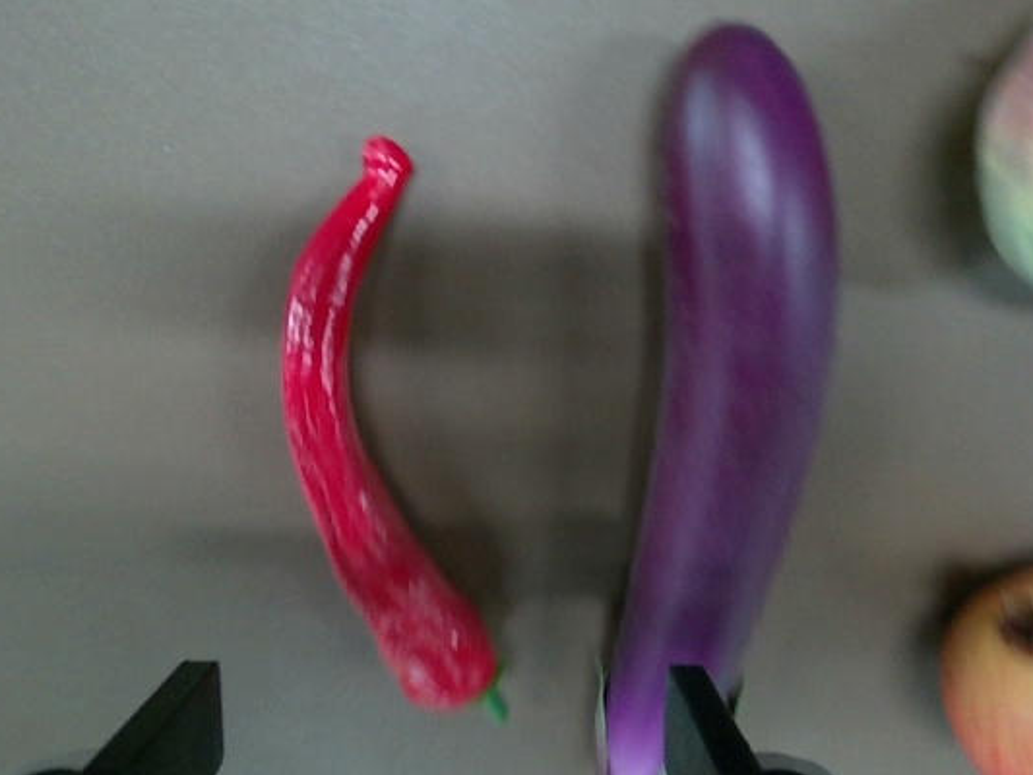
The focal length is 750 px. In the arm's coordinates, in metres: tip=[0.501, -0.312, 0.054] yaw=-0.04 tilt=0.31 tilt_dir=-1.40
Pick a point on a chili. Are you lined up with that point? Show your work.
Chili: at (353, 448)
Going straight down, the gripper lands at: (442, 526)
Offset right in the picture ~ -0.022 m
Offset up in the picture ~ 0.032 m
Picture right, in the arm's axes = (cos(yaw), sin(yaw)) = (cos(-0.04), sin(-0.04)) = (0.999, -0.040)
Picture up, in the arm's axes = (-sin(yaw), cos(yaw)) = (0.040, 0.999)
Move = offset right * picture right + offset up * picture up = -0.022 * (0.999, -0.040) + 0.032 * (0.040, 0.999) = (-0.021, 0.033) m
Target = tip + move = (0.501, -0.312) + (-0.021, 0.033) = (0.480, -0.279) m
Distance to move = sqrt((-0.021)**2 + 0.033**2) = 0.039 m
Lined up (within 0.02 m)? 0.039 >= 0.02, so no
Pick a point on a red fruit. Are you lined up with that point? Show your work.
Red fruit: at (1030, 700)
Going straight down, the gripper lands at: (442, 526)
Offset right in the picture ~ 0.164 m
Offset up in the picture ~ -0.043 m
Picture right, in the arm's axes = (cos(yaw), sin(yaw)) = (cos(-0.04), sin(-0.04)) = (0.999, -0.040)
Picture up, in the arm's axes = (-sin(yaw), cos(yaw)) = (0.040, 0.999)
Move = offset right * picture right + offset up * picture up = 0.164 * (0.999, -0.040) + (-0.043) * (0.040, 0.999) = (0.162, -0.050) m
Target = tip + move = (0.501, -0.312) + (0.162, -0.050) = (0.663, -0.362) m
Distance to move = sqrt(0.162**2 + (-0.050)**2) = 0.170 m
Lined up (within 0.02 m)? 0.170 >= 0.02, so no
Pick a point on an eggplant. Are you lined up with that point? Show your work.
Eggplant: at (729, 409)
Going straight down, the gripper lands at: (442, 526)
Offset right in the picture ~ 0.070 m
Offset up in the picture ~ 0.047 m
Picture right, in the arm's axes = (cos(yaw), sin(yaw)) = (cos(-0.04), sin(-0.04)) = (0.999, -0.040)
Picture up, in the arm's axes = (-sin(yaw), cos(yaw)) = (0.040, 0.999)
Move = offset right * picture right + offset up * picture up = 0.070 * (0.999, -0.040) + 0.047 * (0.040, 0.999) = (0.072, 0.044) m
Target = tip + move = (0.501, -0.312) + (0.072, 0.044) = (0.573, -0.268) m
Distance to move = sqrt(0.072**2 + 0.044**2) = 0.084 m
Lined up (within 0.02 m)? 0.084 >= 0.02, so no
